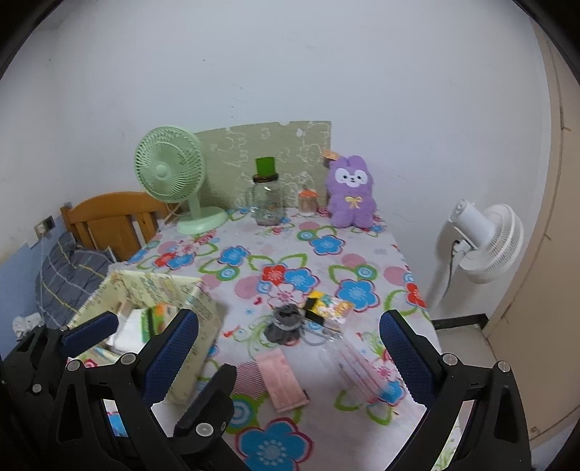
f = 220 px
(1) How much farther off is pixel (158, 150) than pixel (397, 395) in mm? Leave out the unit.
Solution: 233
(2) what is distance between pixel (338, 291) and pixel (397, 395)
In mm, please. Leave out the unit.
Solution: 212
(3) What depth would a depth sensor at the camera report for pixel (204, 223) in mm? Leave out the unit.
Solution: 635
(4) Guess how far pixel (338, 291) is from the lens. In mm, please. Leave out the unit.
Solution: 388
